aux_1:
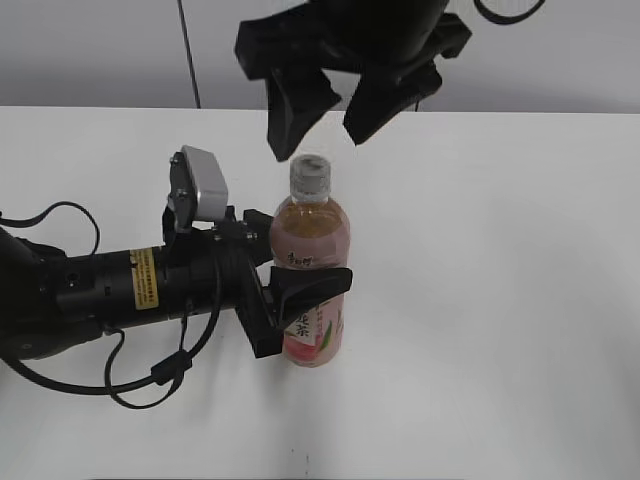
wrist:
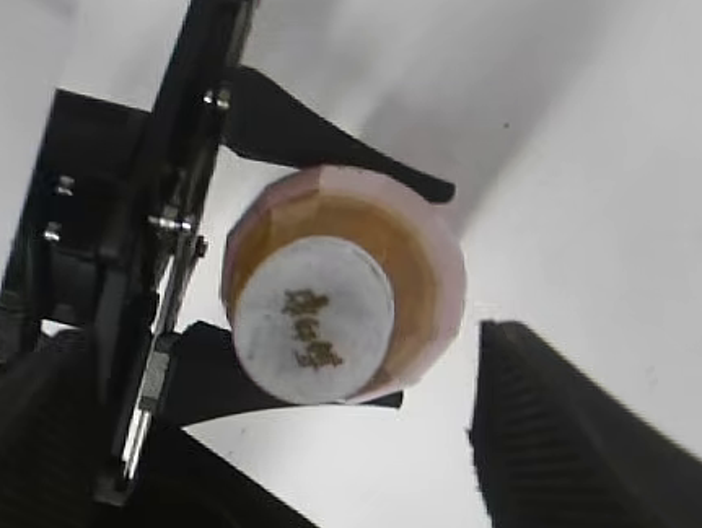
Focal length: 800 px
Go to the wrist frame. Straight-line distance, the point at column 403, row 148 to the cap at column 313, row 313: 22.8 centimeters.
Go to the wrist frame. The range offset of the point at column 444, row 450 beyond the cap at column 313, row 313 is 23.5 centimeters.
